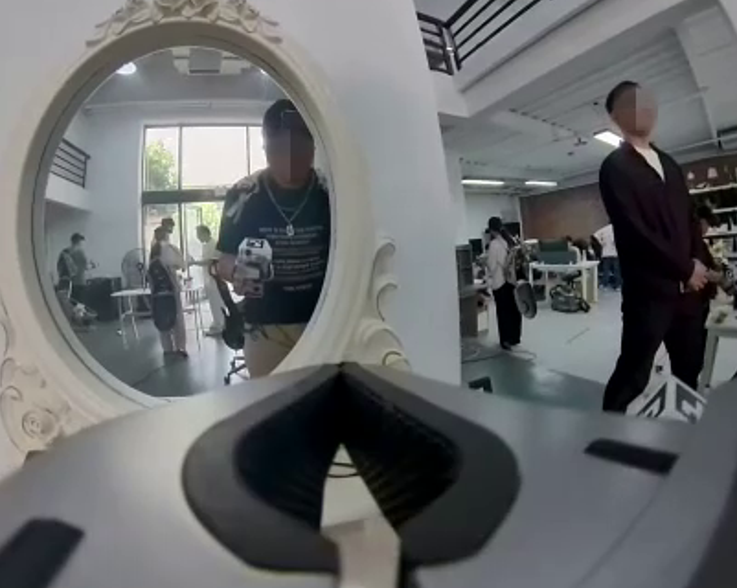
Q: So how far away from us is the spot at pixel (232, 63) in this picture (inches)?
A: 11.5 inches from the camera.
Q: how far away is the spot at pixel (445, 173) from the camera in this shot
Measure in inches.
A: 19.5 inches.
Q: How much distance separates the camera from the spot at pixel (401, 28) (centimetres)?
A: 41.1 centimetres, roughly.
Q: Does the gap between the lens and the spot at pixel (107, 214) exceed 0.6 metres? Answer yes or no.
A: No
